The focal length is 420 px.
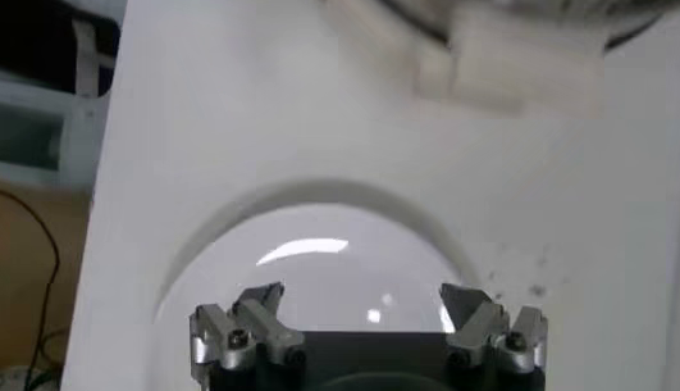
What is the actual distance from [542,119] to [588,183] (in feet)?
0.273

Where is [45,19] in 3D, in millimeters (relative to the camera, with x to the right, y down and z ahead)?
(-547, -326, 773)

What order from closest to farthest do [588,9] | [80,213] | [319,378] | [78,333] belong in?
[319,378], [588,9], [78,333], [80,213]

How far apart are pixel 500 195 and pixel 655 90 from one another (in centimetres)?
20.7

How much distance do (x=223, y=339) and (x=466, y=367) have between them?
8.7 cm

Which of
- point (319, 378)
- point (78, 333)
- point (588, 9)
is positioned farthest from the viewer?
point (78, 333)

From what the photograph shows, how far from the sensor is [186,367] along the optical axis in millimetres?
392

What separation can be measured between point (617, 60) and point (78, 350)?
24.16 inches

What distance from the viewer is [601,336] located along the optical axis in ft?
1.424

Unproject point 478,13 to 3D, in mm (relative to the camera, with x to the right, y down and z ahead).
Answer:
(72, -95, 217)

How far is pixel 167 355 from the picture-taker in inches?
15.12

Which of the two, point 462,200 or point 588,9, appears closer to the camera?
point 588,9

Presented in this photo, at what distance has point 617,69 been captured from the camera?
0.438 m

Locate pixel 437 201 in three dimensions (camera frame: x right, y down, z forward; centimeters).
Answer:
(9.8, 0.6, 42.2)

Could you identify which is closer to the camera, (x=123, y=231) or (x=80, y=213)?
(x=123, y=231)

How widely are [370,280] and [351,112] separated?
166 mm

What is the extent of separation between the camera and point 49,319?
1033mm

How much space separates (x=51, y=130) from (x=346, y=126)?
0.772m

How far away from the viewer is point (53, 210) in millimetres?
963

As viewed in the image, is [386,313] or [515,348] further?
[386,313]

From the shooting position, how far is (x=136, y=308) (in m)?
0.398

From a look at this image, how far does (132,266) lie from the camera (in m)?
0.398

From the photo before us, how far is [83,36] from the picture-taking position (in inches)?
33.03
